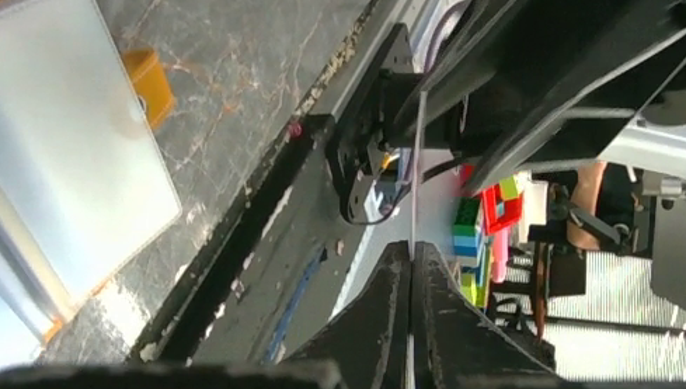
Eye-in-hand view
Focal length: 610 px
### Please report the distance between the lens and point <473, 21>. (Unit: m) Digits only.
0.176

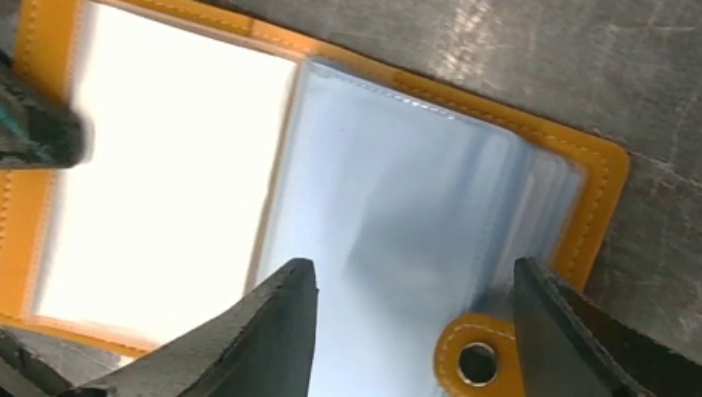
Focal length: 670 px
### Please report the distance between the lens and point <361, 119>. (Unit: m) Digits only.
0.157

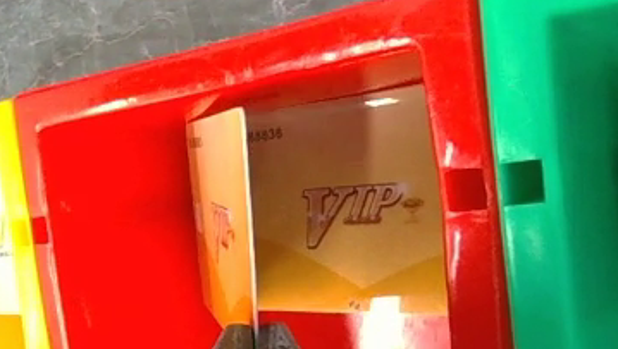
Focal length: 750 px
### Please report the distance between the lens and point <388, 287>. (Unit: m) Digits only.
0.179

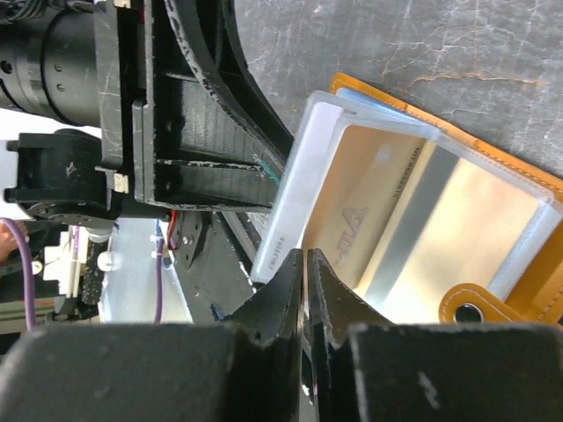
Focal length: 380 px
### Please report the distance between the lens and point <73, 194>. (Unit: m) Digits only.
0.359

